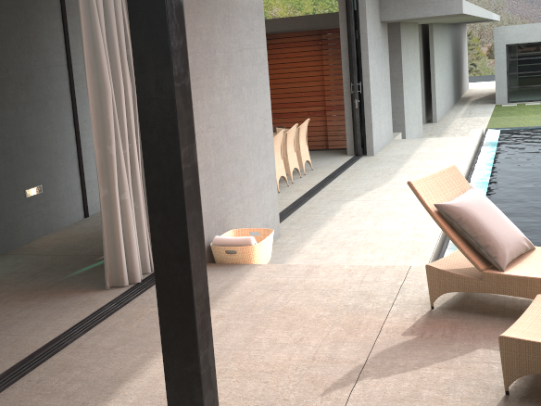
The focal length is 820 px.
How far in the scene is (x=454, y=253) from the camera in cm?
559

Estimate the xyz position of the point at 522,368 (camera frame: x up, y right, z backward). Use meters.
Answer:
(-0.77, 1.18, -3.96)

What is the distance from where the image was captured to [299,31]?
19124 millimetres

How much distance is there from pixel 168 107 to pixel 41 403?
2.48 m

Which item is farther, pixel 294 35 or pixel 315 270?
pixel 294 35

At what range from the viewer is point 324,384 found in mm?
4278

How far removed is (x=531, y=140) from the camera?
49.6ft

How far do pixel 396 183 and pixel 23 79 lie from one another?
5675 millimetres

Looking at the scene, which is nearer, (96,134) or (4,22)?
(96,134)

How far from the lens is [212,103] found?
277 inches

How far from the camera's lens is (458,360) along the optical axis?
4490 millimetres

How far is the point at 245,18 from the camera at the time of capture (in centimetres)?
792

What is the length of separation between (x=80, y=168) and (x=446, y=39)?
22.0 metres

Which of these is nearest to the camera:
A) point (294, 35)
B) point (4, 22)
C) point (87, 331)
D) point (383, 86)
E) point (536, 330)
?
point (536, 330)

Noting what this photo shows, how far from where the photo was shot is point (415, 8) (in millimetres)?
15335

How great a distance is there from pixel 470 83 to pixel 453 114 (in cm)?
1655

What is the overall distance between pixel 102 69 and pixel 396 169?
305 inches

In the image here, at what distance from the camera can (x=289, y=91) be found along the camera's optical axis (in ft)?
63.9

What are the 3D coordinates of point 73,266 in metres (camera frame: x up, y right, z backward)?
(-0.55, -1.70, -6.98)

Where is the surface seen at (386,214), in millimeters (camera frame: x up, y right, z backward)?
(-133, 1351, -9702)

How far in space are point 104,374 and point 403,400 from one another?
166 cm

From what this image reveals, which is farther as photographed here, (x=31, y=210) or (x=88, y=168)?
(x=88, y=168)

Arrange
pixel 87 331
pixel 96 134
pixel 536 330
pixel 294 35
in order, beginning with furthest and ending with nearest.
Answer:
pixel 294 35 → pixel 96 134 → pixel 87 331 → pixel 536 330
